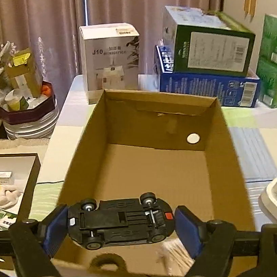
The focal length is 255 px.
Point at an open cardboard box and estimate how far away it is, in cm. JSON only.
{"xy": [153, 171], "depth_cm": 47.1}
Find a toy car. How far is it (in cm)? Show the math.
Position in the image: (117, 222)
Opposite edges: (67, 227), (173, 215)
Apparent span = sqrt((173 - 67)^2 + (227 - 215)^2) = 107 px
Actual span: about 5.9 cm
Depth = focal length * actual span / apparent span = 255 * 5.9 / 107 = 14.1 cm
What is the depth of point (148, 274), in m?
0.32
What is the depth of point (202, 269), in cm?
6.6
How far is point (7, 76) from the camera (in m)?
1.04
